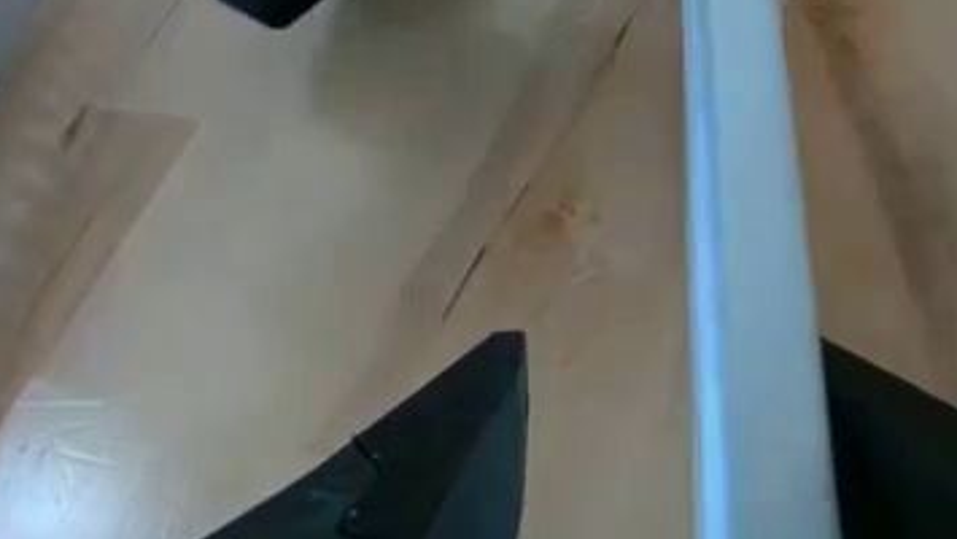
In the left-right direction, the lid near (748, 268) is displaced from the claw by 8 mm right.
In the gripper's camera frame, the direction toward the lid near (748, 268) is up.
